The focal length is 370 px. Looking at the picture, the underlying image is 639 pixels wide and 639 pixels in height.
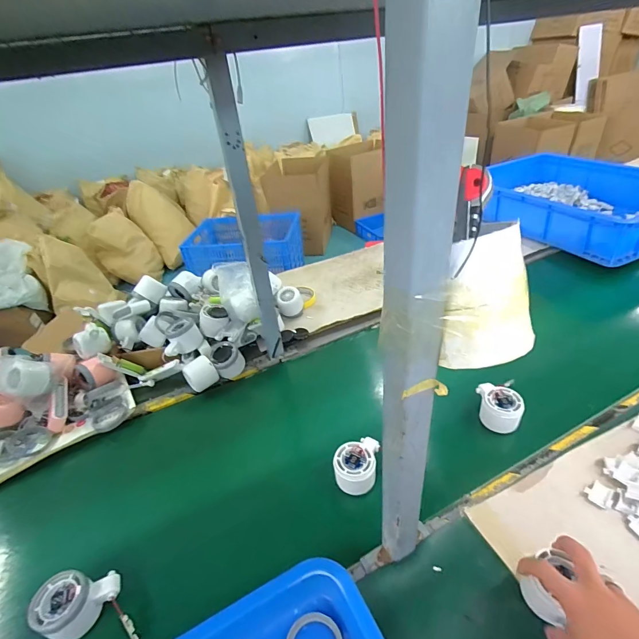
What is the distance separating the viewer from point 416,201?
0.192 m

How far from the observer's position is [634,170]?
1181 mm

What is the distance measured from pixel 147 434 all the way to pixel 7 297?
1.857 meters

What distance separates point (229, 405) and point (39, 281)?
5.851 feet

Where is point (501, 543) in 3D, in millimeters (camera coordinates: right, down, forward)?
(223, 275, 457)

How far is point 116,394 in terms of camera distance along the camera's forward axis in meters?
0.709

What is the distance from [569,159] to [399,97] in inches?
58.67

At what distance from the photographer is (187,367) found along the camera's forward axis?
70.3cm

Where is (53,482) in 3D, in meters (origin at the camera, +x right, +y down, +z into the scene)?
(-0.437, 0.266, 0.610)

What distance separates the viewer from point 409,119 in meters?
0.176

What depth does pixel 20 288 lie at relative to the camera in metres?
1.967

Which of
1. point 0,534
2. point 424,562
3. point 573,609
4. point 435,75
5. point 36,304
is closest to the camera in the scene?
point 435,75

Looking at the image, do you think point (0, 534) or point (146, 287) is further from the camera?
point (146, 287)

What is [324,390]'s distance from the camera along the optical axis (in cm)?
79.6

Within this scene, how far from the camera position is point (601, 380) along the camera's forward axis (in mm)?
776

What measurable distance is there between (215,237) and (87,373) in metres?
1.786

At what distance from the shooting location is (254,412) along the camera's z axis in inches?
29.49

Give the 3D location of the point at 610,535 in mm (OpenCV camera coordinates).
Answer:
(354, 263, 454)

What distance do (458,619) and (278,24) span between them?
731 mm

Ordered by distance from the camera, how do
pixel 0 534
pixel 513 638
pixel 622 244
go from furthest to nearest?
pixel 622 244, pixel 0 534, pixel 513 638

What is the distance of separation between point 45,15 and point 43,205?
96.06 inches

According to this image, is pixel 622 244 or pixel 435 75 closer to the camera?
pixel 435 75
